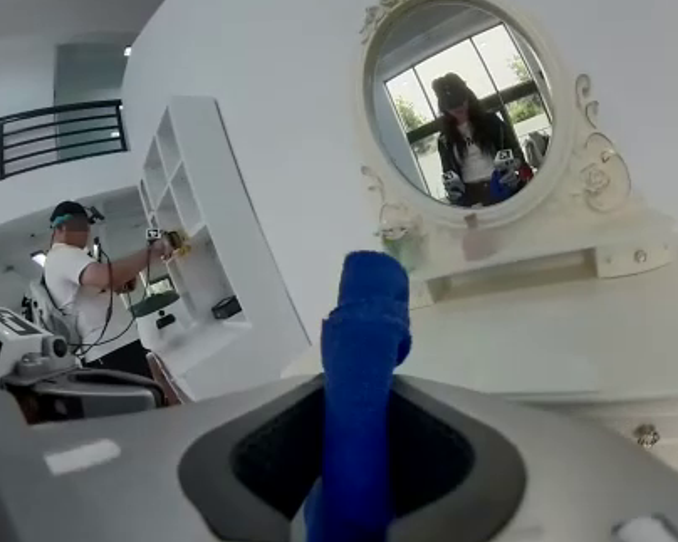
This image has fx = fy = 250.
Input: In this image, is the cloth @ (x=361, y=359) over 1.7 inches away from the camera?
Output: Yep
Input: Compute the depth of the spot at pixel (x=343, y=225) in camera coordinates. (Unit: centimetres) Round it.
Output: 88 centimetres
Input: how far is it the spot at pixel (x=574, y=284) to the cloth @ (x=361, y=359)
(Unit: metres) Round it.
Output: 0.58 metres
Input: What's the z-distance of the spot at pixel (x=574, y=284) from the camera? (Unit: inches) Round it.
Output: 16 inches
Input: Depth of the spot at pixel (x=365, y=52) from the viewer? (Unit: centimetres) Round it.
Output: 54 centimetres
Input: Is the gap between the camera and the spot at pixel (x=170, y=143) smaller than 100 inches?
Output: Yep
